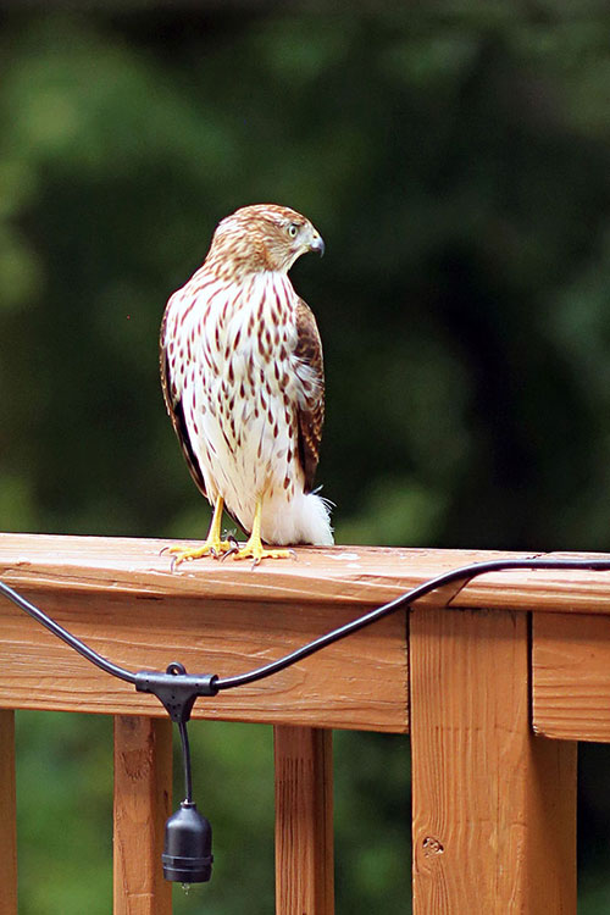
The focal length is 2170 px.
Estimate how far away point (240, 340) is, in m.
1.698
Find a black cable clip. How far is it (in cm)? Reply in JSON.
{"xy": [176, 688], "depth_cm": 144.8}
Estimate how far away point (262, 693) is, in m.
1.482
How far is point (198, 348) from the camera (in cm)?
170.9
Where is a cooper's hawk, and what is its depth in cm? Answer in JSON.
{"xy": [249, 384], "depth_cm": 172.1}
